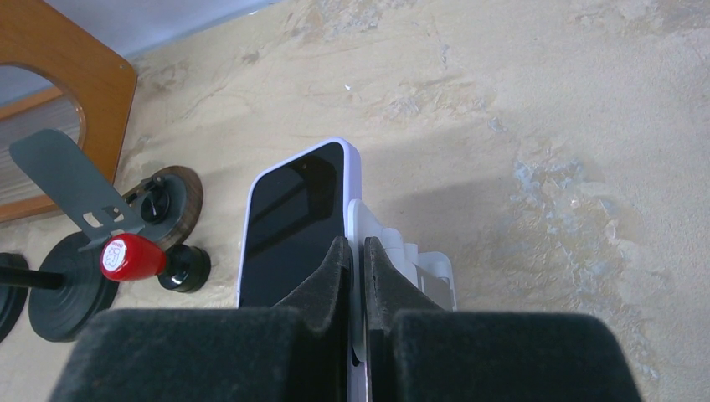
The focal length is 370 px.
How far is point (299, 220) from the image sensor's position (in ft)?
0.567

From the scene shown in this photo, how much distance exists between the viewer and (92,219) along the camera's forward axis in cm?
32.2

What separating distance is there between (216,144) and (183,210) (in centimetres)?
7.5

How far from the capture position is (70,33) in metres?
0.390

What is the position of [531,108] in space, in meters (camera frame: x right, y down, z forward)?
(0.122, -0.071, 0.261)

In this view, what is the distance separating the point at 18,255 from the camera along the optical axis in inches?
16.83

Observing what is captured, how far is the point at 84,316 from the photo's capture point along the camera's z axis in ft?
1.106

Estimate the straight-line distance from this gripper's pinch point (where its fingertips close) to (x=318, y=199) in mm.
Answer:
33

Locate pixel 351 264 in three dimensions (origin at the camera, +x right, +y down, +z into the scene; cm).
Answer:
(-0.3, 1.7, 11.1)

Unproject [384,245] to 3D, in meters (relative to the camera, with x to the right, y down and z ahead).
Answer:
(0.010, 0.017, 0.165)

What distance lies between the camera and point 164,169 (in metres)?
0.375

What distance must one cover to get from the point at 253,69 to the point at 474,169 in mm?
262

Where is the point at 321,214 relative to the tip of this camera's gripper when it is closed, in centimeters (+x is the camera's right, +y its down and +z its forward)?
(-1.7, -1.2, 1.7)

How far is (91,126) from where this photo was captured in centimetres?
39.5

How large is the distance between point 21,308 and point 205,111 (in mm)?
299

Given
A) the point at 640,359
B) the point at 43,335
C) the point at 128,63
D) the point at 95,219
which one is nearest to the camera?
the point at 640,359

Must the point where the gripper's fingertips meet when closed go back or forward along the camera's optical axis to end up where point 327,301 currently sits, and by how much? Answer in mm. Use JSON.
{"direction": "back", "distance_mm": 67}

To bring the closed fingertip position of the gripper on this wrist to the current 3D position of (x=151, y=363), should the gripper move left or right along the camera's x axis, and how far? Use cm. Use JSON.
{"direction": "left", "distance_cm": 1.7}

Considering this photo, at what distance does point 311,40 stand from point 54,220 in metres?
0.371

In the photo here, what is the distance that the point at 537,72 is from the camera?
0.878 feet

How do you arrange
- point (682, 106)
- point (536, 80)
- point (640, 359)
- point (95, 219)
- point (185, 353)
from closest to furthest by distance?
1. point (185, 353)
2. point (640, 359)
3. point (682, 106)
4. point (536, 80)
5. point (95, 219)

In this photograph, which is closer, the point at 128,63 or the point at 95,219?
the point at 95,219

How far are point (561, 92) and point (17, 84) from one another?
0.688 m

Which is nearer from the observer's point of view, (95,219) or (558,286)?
(558,286)

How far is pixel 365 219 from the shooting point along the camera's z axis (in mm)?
152

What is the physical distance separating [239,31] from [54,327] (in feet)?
1.188

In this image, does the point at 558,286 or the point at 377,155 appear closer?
the point at 558,286
